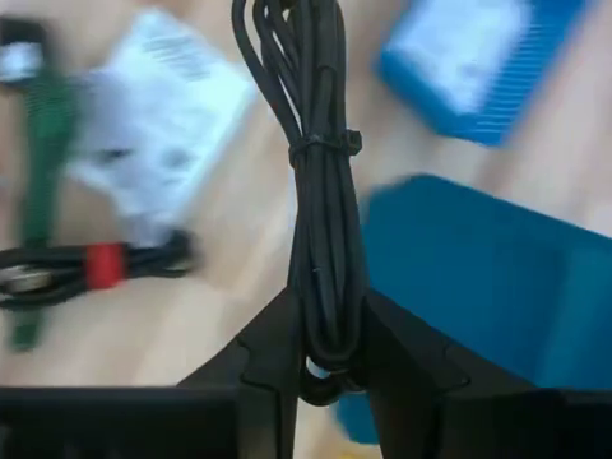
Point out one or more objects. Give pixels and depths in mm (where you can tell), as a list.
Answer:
- bundled black cable (314, 152)
- teal bin (492, 276): 382 mm

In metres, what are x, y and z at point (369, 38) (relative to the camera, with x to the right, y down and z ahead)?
(0.049, -0.149, 0.326)

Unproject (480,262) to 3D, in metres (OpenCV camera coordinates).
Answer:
(0.155, 0.029, 0.376)

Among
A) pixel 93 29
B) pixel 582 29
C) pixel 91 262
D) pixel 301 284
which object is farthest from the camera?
pixel 582 29

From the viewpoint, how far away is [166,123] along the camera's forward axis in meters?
0.27

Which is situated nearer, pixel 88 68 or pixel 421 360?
pixel 421 360

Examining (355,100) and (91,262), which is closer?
(91,262)

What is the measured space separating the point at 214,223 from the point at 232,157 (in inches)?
1.95

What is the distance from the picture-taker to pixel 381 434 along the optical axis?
0.09 meters

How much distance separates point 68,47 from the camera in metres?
0.26

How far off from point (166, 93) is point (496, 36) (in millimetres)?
247

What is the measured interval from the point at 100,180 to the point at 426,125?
0.833 ft

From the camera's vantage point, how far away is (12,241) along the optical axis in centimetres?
25.6

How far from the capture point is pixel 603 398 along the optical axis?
37mm

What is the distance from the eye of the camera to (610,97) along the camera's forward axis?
41.3cm

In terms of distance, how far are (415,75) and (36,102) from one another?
0.792 ft

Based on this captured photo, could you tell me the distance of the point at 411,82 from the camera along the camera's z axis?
11.88 inches

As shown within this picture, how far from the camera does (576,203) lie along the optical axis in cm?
41.1
